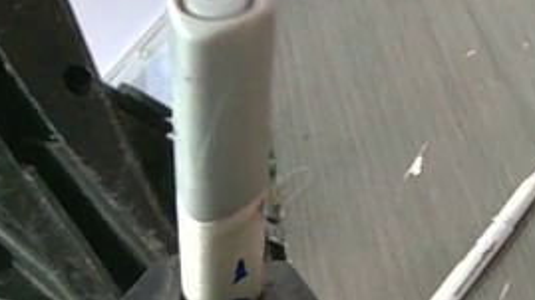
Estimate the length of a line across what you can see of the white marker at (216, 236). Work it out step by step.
Actual size ≈ 1.2 cm
Endpoints: (179, 236), (263, 236)
Size in the image = 263 - 179 = 84 px
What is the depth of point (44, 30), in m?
0.180
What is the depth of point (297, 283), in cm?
12.7
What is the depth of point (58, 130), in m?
0.172
